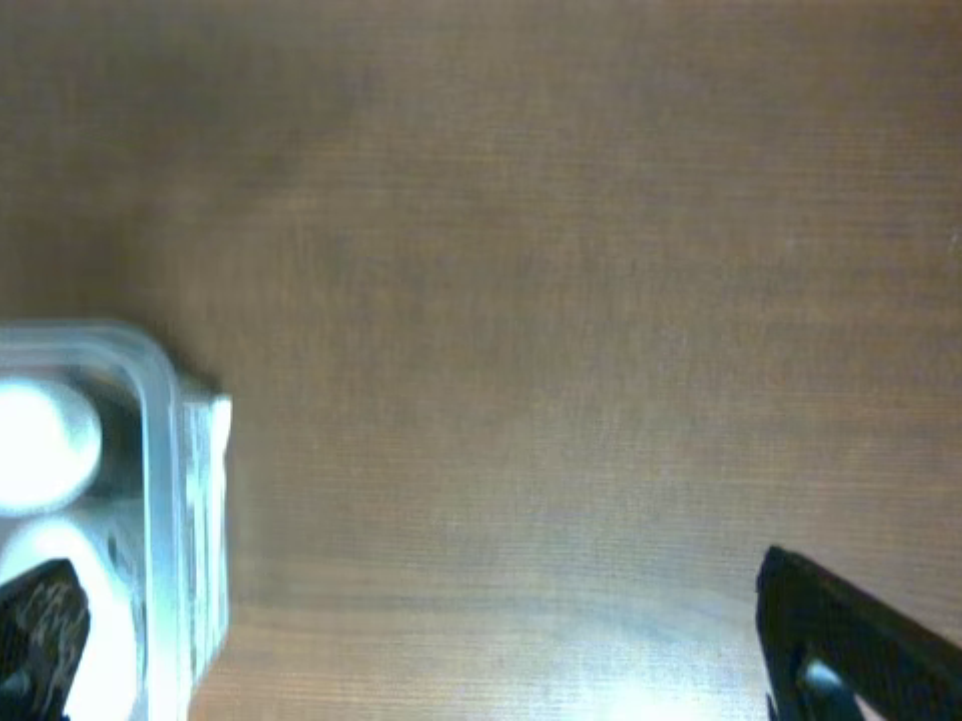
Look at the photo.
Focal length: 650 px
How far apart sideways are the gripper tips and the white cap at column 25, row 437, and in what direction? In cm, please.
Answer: Left: 9.0 cm
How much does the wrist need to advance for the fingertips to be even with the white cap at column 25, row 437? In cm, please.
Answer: 6.1 cm
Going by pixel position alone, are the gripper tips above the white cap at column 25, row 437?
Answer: No
